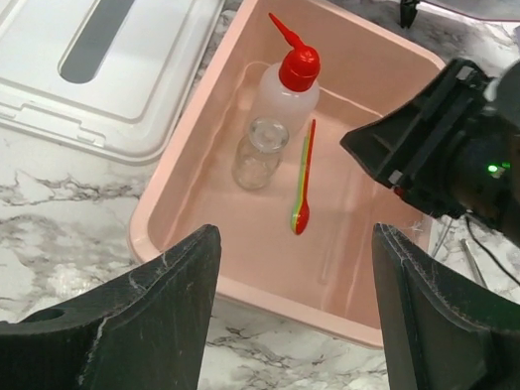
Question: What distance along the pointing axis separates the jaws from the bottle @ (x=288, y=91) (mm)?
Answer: Approx. 235 mm.

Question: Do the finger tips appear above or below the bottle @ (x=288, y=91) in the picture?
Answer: Below.

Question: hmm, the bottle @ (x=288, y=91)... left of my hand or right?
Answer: Left.

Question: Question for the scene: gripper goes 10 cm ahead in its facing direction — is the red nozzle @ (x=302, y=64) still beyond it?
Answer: Yep.

